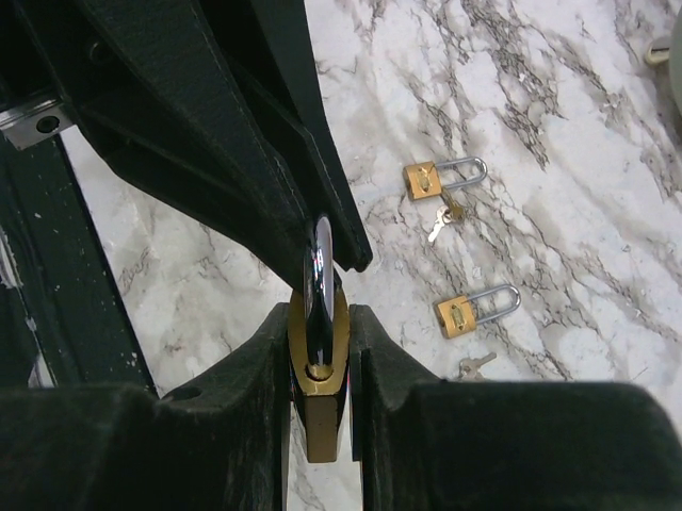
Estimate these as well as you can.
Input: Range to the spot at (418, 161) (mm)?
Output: 367
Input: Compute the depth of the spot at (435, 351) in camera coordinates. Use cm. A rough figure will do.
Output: 34
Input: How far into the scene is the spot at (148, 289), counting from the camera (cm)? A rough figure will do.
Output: 33
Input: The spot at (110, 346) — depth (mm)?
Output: 318
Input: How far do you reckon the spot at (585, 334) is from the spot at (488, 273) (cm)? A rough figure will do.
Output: 10
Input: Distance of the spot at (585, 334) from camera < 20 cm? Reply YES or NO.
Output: NO
